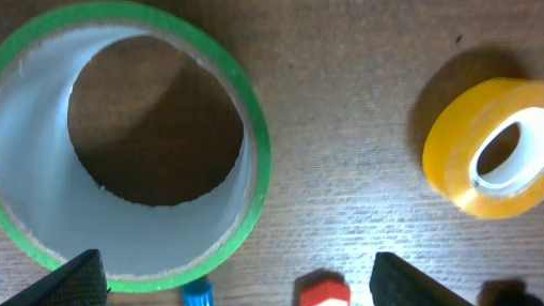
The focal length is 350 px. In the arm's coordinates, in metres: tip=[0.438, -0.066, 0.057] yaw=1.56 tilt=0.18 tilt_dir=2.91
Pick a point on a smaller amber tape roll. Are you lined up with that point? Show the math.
Smaller amber tape roll: at (506, 102)
Where the gripper would land: (238, 238)
Error right in the picture: about 0.104 m
Error up in the picture: about 0.039 m
Picture right, in the arm's axes = (cos(yaw), sin(yaw)) = (cos(1.56), sin(1.56)) = (0.011, 1.000)
Picture up, in the arm's axes = (-sin(yaw), cos(yaw)) = (-1.000, 0.011)
Move = error right * picture right + error up * picture up = 0.104 * (0.011, 1.000) + 0.039 * (-1.000, 0.011) = (-0.038, 0.104) m
Target = tip + move = (0.438, -0.066) + (-0.038, 0.104) = (0.400, 0.038) m
Length of the move = sqrt((-0.038)^2 + 0.104^2) = 0.111 m
Lined up (within 0.02 m)? 0.111 >= 0.02, so no
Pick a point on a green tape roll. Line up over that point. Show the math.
Green tape roll: at (37, 190)
Where the gripper would land: (238, 238)
Error right in the picture: about -0.068 m
Error up in the picture: about 0.011 m
Picture right, in the arm's axes = (cos(yaw), sin(yaw)) = (cos(1.56), sin(1.56)) = (0.011, 1.000)
Picture up, in the arm's axes = (-sin(yaw), cos(yaw)) = (-1.000, 0.011)
Move = error right * picture right + error up * picture up = -0.068 * (0.011, 1.000) + 0.011 * (-1.000, 0.011) = (-0.012, -0.068) m
Target = tip + move = (0.438, -0.066) + (-0.012, -0.068) = (0.426, -0.134) m
Length of the move = sqrt((-0.012)^2 + (-0.068)^2) = 0.069 m
Already lined up (within 0.02 m)? 0.069 >= 0.02, so no
